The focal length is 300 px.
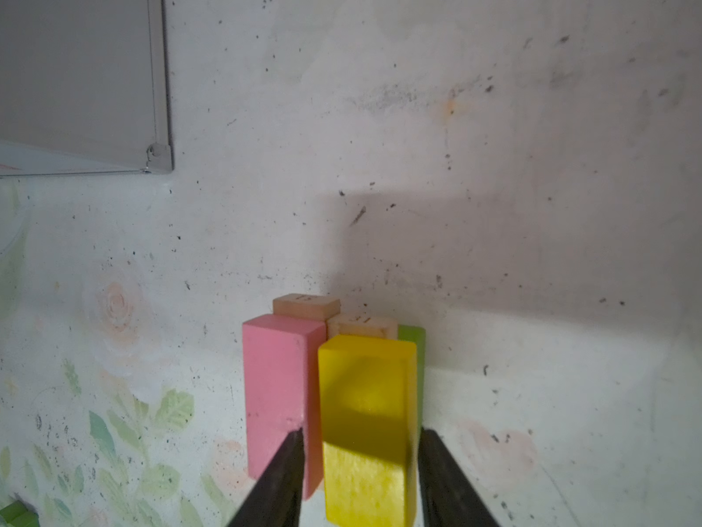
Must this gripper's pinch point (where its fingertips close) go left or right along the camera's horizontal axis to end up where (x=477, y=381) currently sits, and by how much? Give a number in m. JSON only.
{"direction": "right", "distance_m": 0.056}

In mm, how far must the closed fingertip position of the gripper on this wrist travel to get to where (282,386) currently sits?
32

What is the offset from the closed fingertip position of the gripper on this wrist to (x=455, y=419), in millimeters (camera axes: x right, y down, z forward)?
(48, 15, 46)

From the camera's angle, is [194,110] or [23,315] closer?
[194,110]

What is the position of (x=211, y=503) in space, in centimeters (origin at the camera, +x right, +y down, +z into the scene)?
(-10.6, 17.1, 21.9)

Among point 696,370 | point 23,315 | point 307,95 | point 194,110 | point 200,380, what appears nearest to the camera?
point 696,370

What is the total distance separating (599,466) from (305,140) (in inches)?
7.56

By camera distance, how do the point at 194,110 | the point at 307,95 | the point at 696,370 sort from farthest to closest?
the point at 194,110, the point at 307,95, the point at 696,370

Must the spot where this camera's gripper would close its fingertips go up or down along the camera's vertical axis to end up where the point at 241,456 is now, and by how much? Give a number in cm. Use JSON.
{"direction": "down", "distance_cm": 7.0}

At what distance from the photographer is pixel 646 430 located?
0.351 feet

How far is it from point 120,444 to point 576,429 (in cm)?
34.5

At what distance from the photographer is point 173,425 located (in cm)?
22.8

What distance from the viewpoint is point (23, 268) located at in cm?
30.2

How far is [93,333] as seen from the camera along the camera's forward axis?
0.859 feet

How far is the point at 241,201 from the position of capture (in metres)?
0.18

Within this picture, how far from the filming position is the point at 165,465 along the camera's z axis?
239 millimetres

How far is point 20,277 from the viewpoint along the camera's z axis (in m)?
0.31

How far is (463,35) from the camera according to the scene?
0.12 metres

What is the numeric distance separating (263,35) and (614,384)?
0.22m

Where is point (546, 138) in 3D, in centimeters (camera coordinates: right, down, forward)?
(7.6, -4.5, 11.4)

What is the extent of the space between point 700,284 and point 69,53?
27.9cm

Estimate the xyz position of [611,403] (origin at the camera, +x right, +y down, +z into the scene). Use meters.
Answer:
(0.104, 0.052, 0.111)

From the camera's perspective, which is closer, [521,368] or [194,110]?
[521,368]

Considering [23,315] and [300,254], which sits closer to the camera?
[300,254]

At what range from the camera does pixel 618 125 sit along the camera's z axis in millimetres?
105

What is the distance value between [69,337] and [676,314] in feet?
1.38

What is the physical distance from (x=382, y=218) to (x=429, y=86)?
0.186 ft
